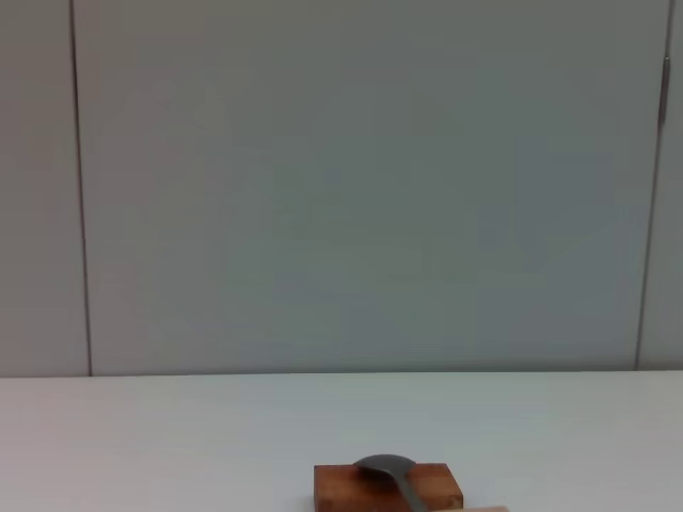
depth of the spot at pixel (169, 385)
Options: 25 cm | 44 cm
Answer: 44 cm
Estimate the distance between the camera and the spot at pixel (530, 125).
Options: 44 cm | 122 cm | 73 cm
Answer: 44 cm
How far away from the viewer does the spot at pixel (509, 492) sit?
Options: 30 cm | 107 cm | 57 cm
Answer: 30 cm
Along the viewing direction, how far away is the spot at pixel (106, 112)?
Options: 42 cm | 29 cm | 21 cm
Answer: 42 cm
